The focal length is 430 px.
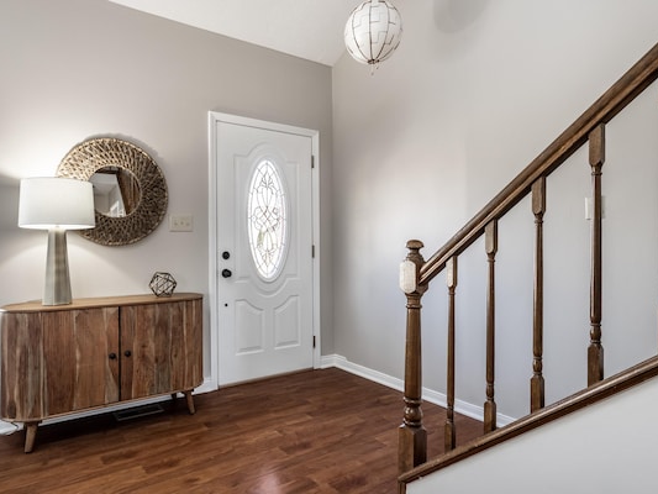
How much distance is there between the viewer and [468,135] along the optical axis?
9.45 feet

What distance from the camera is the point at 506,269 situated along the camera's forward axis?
2680mm

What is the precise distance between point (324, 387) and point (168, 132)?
226 centimetres

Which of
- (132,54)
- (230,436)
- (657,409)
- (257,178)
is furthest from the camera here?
(257,178)

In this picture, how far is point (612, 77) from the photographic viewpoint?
7.37 ft

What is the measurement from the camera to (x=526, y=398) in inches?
101

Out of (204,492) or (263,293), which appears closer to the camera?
(204,492)

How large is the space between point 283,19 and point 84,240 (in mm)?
2240

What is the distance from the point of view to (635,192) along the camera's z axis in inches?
85.4

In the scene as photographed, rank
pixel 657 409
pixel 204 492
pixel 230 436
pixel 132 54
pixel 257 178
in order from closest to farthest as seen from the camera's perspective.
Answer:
1. pixel 657 409
2. pixel 204 492
3. pixel 230 436
4. pixel 132 54
5. pixel 257 178

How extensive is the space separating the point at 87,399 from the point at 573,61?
326 cm

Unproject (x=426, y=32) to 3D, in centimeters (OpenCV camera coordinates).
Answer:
(69, -153, 316)

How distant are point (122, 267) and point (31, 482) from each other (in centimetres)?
136

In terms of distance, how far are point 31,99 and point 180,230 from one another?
1231 mm

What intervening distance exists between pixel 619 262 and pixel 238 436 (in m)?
2.22

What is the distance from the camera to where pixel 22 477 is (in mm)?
2023

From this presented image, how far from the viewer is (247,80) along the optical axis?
11.5 ft

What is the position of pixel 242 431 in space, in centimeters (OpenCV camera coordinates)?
(-52, 110, 257)

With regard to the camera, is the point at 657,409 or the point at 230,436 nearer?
the point at 657,409

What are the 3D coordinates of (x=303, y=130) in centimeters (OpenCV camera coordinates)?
(-23, -103, 382)

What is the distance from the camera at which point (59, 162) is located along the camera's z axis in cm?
271

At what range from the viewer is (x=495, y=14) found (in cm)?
271

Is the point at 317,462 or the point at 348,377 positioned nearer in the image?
the point at 317,462
